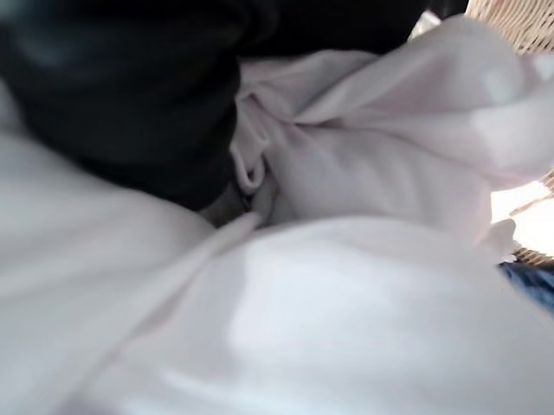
The camera is separated from point (184, 74) by 6.3 cm.
In camera coordinates, point (267, 268) has a depth of 8.2 cm.
Measured in 3D, the distance from point (74, 192) to point (273, 354) is 6.8 cm.
From the look of it, point (273, 354) is 7.5 cm from the camera.
Along the camera's viewing axis, point (120, 346) is 6.5 cm out.
